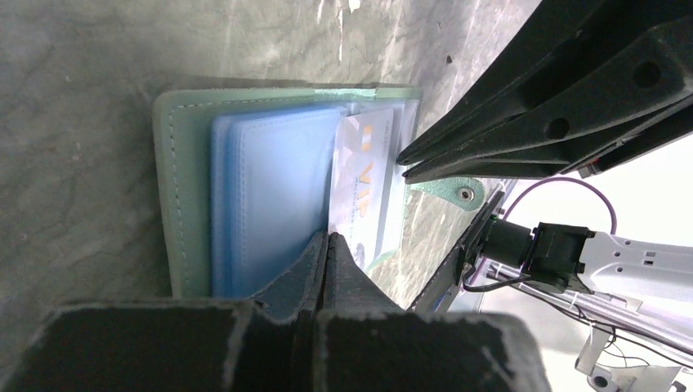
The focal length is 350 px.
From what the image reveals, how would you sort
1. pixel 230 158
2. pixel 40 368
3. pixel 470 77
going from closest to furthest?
pixel 40 368 → pixel 230 158 → pixel 470 77

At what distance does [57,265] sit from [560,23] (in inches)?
6.60

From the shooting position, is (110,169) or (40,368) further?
(110,169)

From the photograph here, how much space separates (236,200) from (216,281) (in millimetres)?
26

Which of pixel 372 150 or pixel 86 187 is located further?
pixel 372 150

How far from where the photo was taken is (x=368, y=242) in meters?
0.188

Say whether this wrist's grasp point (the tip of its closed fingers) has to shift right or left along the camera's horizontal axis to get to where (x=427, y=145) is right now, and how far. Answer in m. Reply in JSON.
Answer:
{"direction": "right", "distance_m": 0.048}

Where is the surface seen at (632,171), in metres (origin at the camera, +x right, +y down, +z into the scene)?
(0.518, -0.049, 0.629)

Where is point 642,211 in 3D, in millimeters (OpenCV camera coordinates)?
(548, 24, 643)

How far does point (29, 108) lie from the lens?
64 millimetres

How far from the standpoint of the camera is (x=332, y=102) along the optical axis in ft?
0.440

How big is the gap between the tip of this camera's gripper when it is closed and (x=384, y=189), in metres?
0.051

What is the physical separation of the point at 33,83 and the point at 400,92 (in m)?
0.149

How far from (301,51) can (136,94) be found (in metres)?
0.057

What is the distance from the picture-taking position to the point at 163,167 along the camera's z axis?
0.085m

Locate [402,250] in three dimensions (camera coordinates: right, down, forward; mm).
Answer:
(43, 40, 268)

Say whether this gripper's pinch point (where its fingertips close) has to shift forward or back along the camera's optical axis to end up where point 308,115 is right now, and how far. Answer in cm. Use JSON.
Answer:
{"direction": "back", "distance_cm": 3.3}

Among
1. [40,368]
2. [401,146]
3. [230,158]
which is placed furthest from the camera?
[401,146]

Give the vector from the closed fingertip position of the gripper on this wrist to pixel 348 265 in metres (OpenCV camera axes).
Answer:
(0.007, 0.002, -0.045)

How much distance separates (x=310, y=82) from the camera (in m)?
0.125

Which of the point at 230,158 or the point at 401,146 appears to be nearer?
the point at 230,158

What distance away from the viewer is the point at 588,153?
6.05 inches

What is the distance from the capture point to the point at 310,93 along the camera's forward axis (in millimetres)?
125

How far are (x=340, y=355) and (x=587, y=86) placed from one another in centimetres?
13.4

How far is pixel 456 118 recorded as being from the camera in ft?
0.541

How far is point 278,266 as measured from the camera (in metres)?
0.122

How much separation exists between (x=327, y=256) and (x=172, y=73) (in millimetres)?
67
